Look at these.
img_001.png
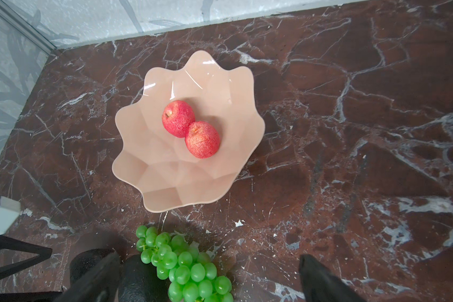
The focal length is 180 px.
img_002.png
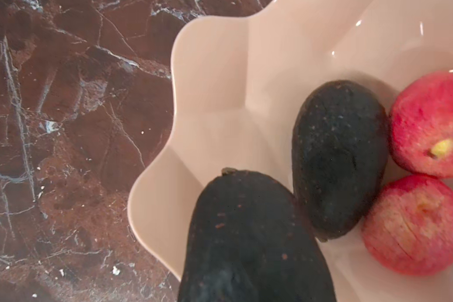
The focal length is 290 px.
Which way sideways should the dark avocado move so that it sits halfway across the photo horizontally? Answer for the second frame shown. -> Left
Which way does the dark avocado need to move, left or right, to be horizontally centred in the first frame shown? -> Right
